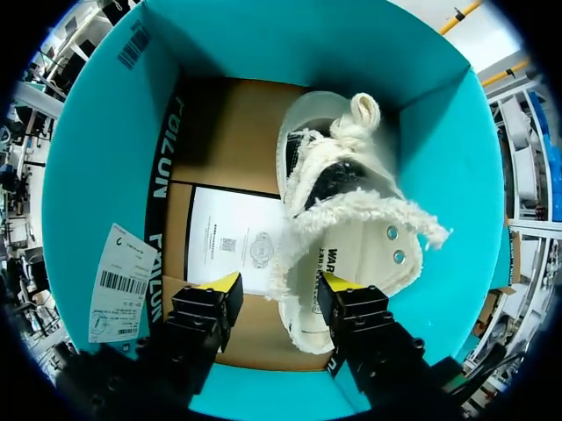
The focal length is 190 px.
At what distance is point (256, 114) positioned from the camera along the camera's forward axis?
190mm

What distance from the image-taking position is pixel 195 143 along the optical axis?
0.609 feet

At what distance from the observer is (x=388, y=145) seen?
0.607 feet

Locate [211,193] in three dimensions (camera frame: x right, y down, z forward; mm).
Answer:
(-78, -17, 191)

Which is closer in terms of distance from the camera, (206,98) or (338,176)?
(338,176)

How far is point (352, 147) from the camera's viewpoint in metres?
0.110

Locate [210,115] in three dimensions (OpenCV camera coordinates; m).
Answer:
(-0.085, -0.110, 0.186)

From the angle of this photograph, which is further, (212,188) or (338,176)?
(212,188)

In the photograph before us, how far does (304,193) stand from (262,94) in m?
0.154

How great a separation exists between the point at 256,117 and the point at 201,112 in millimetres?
69

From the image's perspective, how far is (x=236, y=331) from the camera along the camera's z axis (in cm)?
19.2

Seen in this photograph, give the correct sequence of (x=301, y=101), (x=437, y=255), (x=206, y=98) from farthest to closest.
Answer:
(x=206, y=98)
(x=301, y=101)
(x=437, y=255)

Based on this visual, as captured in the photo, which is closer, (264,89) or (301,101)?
(301,101)

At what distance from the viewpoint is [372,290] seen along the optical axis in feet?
0.259

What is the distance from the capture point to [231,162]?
0.191 m

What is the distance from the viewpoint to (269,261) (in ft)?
0.647

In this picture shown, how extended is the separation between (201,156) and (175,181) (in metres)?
0.043

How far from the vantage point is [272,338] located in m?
0.195

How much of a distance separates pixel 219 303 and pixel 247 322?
6.04 inches

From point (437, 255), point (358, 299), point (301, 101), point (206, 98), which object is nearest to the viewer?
point (358, 299)

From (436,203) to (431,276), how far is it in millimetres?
61

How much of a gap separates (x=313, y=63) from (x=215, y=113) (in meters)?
0.123

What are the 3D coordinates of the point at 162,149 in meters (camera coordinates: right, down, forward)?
(-0.125, -0.061, 0.154)
